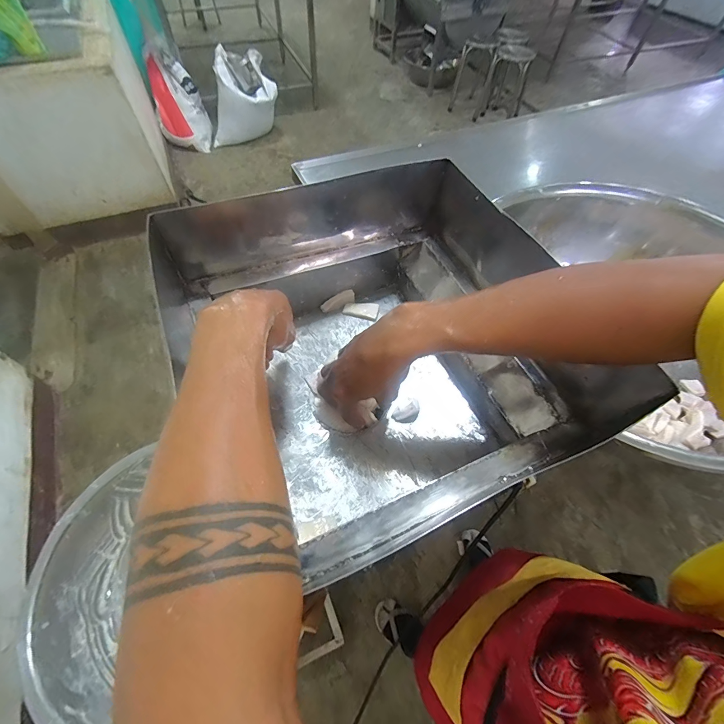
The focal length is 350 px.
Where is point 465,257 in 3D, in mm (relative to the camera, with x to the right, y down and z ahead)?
(136, -138, 467)

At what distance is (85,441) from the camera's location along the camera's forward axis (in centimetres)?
145.5

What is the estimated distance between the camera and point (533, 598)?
0.489 meters

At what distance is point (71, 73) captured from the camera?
4.992ft

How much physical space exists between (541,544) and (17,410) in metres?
1.972

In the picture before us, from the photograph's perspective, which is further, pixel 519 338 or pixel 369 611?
pixel 369 611

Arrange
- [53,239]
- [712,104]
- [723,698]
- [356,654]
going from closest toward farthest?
[723,698] → [356,654] → [712,104] → [53,239]

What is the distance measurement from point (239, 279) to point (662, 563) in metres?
1.655

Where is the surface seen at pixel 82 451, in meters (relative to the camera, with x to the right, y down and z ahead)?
(-1.129, 0.360, 1.434)

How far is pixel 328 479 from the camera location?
407 millimetres

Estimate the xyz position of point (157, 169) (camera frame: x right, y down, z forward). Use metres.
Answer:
(-1.097, -1.029, 1.901)

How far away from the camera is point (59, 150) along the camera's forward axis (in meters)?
1.716

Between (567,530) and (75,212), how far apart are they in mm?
2809

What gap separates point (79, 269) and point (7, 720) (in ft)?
6.138

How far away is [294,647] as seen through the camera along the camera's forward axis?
165mm

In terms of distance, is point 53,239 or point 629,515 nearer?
point 629,515

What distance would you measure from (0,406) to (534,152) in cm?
231.1

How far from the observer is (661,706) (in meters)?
0.242

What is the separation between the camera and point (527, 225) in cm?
88.9

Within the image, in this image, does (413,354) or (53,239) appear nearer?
(413,354)

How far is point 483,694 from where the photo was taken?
0.424 m

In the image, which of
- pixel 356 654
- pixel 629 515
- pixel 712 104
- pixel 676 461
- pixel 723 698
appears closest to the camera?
pixel 723 698

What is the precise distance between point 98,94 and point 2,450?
5.107 ft
